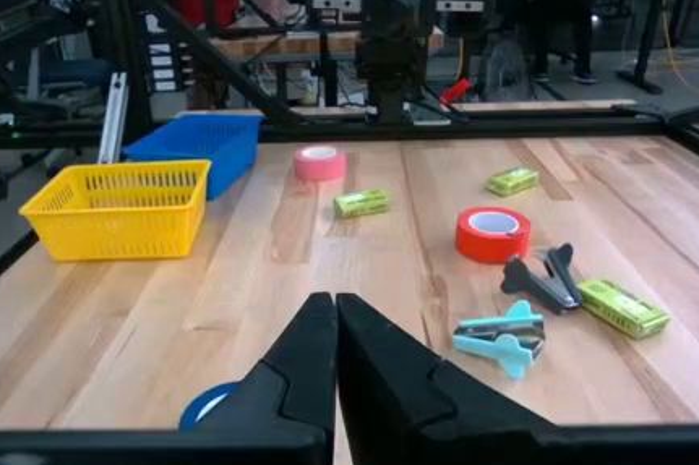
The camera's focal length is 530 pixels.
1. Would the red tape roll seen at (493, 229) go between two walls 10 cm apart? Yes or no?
Yes
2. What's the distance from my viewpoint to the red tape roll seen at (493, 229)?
46.0 cm
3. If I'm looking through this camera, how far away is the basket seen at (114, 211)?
45.1 cm
